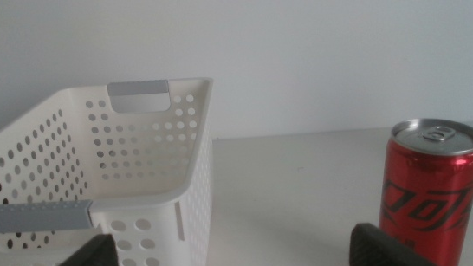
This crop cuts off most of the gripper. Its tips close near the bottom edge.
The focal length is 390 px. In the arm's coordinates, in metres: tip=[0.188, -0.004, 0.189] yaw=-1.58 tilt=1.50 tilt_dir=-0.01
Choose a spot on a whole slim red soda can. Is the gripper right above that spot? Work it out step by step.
Whole slim red soda can: at (435, 145)
Spot straight below the gripper: below the picture
Error right in the picture ≈ 0.120 m
Error up in the picture ≈ 0.118 m
Picture right, in the arm's axes = (cos(yaw), sin(yaw)) = (cos(-1.58), sin(-1.58)) = (-0.009, -1.000)
Picture up, in the arm's axes = (-sin(yaw), cos(yaw)) = (1.000, -0.009)
Move = error right × picture right + error up × picture up = 0.120 × (-0.009, -1.000) + 0.118 × (1.000, -0.009) = (0.117, -0.121) m
Target = tip + move = (0.188, -0.004) + (0.117, -0.121) = (0.305, -0.125) m
Distance to move = √(0.117² + (-0.121)²) = 0.168 m
Lined up (within 0.02 m)? 0.168 ≥ 0.02, so no
